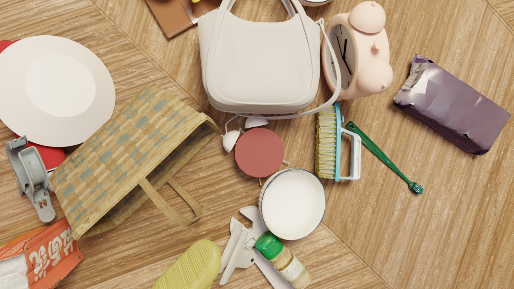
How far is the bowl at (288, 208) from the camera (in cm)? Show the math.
Edge pixels: (292, 168), (292, 240)
Actual size parallel to the image plane ≈ 12.2 cm
Size in the image = 240 − 168 = 72 px
Focal length ≈ 370 px
Distance = focal length × actual size ÷ size in the image = 370 × 12.2 ÷ 72 = 62.7 cm
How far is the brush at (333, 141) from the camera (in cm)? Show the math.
Edge pixels: (337, 102), (336, 181)
Actual size parallel to the image plane ≈ 13.8 cm
Size in the image = √((337 − 336)² + (181 − 102)²) = 79 px
Distance = focal length × actual size ÷ size in the image = 370 × 13.8 ÷ 79 = 64.6 cm
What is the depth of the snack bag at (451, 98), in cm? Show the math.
Edge pixels: (406, 78), (497, 137)
Actual size parallel to the image plane ≈ 19.1 cm
Size in the image = √((497 − 406)² + (137 − 78)²) = 108 px
Distance = focal length × actual size ÷ size in the image = 370 × 19.1 ÷ 108 = 65.4 cm
